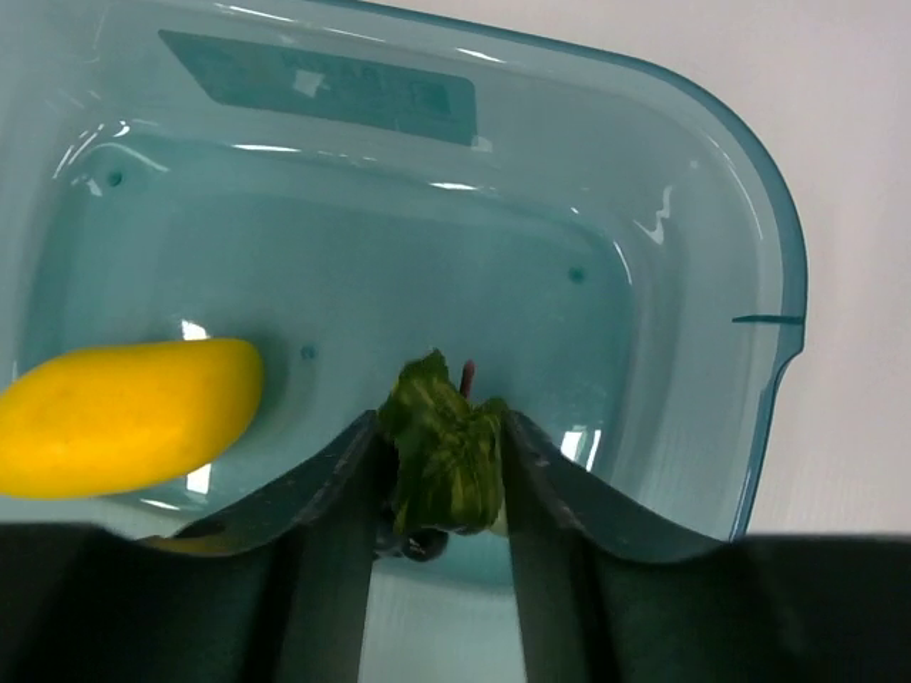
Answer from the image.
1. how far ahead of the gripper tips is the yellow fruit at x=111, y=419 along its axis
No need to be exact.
4 centimeters
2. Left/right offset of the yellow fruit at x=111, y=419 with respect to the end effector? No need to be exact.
left: 13 centimeters
